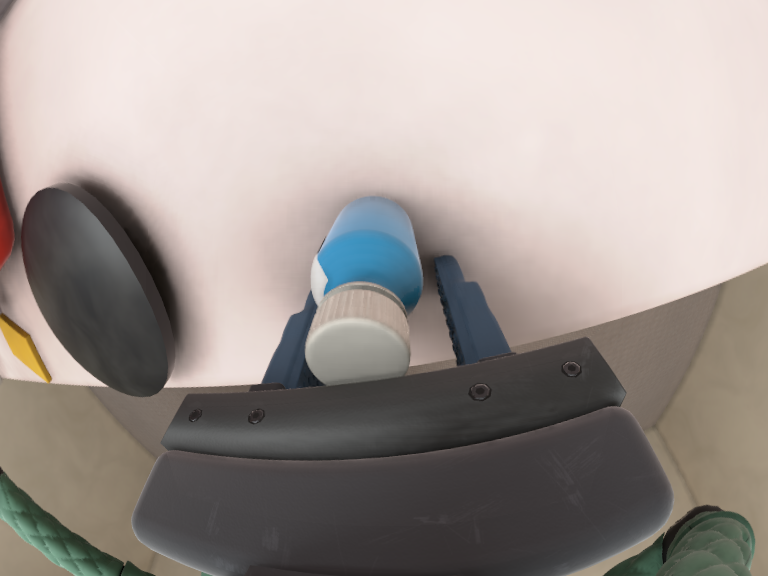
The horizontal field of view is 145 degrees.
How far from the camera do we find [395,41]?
9.6 centimetres

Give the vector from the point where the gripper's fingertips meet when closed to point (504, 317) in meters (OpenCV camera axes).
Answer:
(0.067, 0.019, 0.010)

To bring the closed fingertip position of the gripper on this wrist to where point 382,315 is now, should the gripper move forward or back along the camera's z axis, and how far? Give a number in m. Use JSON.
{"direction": "back", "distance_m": 0.089}

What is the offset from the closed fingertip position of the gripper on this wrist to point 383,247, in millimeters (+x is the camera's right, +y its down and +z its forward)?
(-1, -10, -68)

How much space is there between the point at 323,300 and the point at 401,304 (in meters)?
0.02

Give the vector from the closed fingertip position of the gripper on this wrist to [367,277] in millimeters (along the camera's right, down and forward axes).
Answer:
(-5, -1, -73)

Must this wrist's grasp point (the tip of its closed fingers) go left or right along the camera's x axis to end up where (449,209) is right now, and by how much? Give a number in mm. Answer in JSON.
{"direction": "right", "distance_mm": 29}

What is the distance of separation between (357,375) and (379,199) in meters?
0.08

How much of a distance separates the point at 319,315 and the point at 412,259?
1.38 inches

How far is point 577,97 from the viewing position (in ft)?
0.33

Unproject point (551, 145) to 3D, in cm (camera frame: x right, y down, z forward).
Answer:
(7.7, -6.6, 11.5)

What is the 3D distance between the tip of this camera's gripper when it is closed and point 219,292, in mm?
96

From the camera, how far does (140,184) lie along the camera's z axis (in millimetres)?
123

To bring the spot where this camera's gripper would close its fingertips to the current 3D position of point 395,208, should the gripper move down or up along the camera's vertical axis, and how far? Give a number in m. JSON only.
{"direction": "up", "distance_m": 0.030}

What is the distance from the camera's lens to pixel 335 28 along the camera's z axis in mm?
92

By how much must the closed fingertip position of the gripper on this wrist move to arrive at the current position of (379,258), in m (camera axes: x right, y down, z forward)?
(-0.002, -0.006, -0.070)

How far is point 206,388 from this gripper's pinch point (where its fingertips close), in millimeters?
1568

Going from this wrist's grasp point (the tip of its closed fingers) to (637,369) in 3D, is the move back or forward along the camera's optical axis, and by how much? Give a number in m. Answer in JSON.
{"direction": "forward", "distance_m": 1.097}

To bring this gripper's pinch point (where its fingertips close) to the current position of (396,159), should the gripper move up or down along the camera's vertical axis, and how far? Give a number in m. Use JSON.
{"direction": "up", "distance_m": 0.053}

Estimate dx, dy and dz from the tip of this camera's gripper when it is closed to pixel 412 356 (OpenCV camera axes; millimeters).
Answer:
(16, 43, 26)
